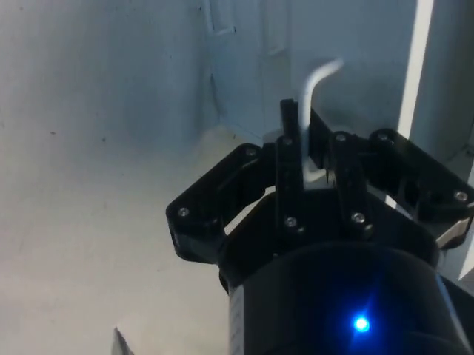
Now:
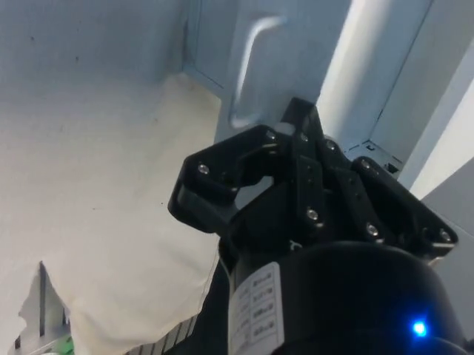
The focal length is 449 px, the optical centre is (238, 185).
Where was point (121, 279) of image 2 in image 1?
[204, 330]
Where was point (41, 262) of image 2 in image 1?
[116, 328]
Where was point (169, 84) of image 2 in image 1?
[207, 140]
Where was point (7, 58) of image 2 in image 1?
[33, 156]
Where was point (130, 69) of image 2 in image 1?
[162, 136]
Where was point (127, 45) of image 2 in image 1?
[153, 114]
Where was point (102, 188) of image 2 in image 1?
[161, 251]
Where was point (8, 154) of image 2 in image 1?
[58, 239]
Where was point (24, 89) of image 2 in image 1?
[58, 179]
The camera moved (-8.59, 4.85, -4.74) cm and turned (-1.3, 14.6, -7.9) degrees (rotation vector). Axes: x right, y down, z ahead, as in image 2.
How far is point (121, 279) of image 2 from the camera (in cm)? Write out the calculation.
In image 1: (204, 330)
Lens distortion: small
Corrected for the turn = (204, 330) rotated by (1.3, -14.6, 7.9) degrees = (64, 313)
Parallax in x = 64 - 121 = -57 px
Pixels from centre = 64 - 238 = -174 px
Depth = (focal length × move right - pixels from centre × move ahead) / parallax = (449 × (-8.59) - (-174) × (-4.74)) / (-57) = (-3856.91 - 824.76) / (-57) = -4681.67 / (-57) = 82.1 cm
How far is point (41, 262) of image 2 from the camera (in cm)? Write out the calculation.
In image 1: (116, 328)
Lens distortion: small
Corrected for the turn = (116, 328) rotated by (1.3, -14.6, 7.9) degrees = (-38, 304)
Parallax in x = -38 - 41 = -79 px
Pixels from centre = -38 - 238 = -276 px
Depth = (focal length × move right - pixels from centre × move ahead) / parallax = (449 × (-8.59) - (-276) × (-4.74)) / (-79) = (-3856.91 - 1308.24) / (-79) = -5165.15 / (-79) = 65.4 cm
